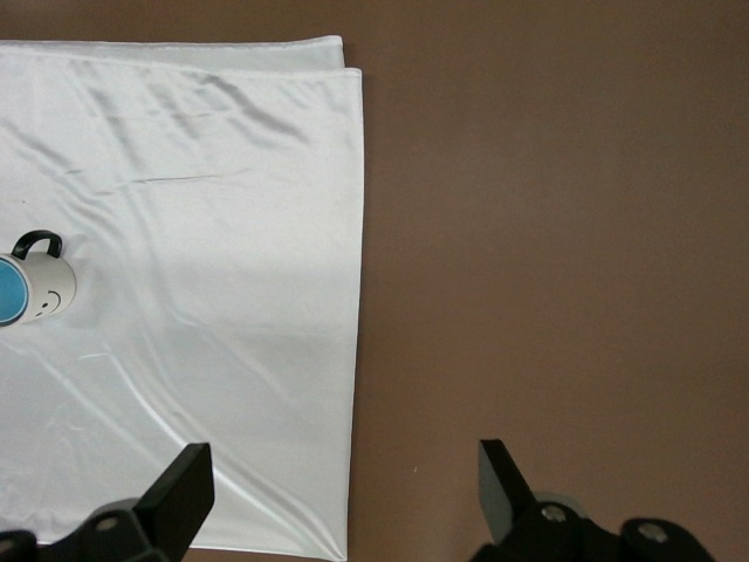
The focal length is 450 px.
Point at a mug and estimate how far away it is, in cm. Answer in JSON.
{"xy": [38, 280], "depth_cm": 55.1}
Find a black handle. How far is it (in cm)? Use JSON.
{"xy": [29, 239], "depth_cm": 56.2}
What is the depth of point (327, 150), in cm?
57.8
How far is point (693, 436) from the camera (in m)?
0.609
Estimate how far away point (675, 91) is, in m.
0.552
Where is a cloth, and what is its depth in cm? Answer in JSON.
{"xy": [193, 170], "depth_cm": 59.0}
